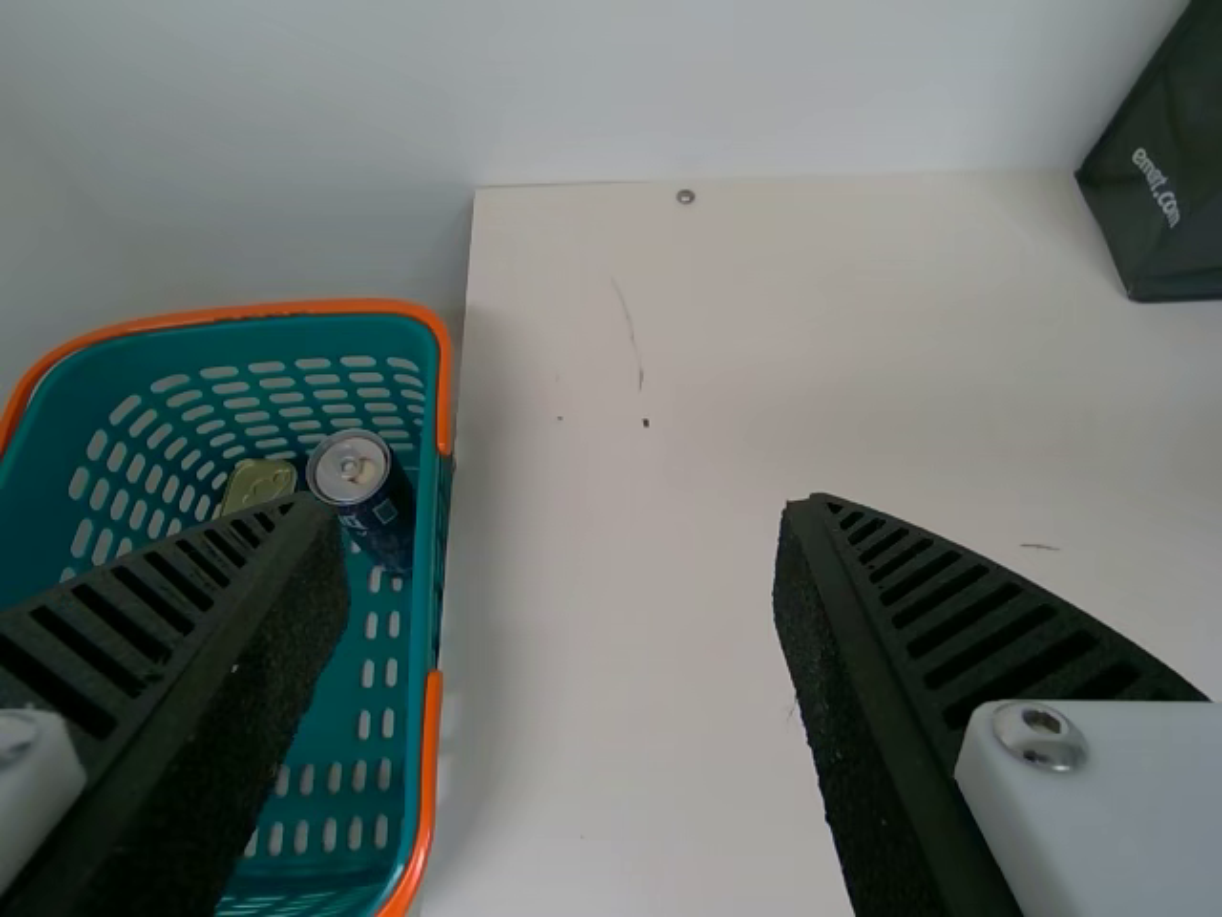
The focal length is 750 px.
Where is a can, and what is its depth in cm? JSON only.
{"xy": [260, 478], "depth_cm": 60.2}
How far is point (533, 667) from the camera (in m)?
0.43
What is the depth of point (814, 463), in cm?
48.8
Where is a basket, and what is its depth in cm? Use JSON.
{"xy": [128, 425], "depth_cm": 53.0}
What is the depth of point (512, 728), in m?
0.42
